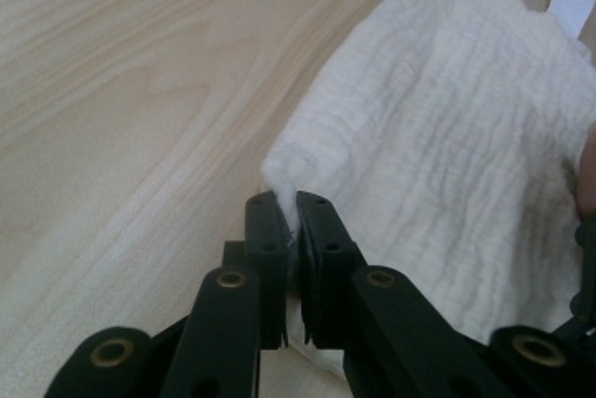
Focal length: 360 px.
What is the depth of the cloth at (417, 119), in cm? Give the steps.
Real size ≈ 13.9 cm
Opposite edges: (327, 63), (575, 216)
Size in the image = √((575 - 327)² + (216 - 63)²) = 291 px
Depth = focal length · real size / size in the image = 360 · 13.9 / 291 = 17.2 cm
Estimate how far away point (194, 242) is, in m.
0.12
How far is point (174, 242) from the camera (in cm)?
11.7
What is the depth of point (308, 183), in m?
0.11
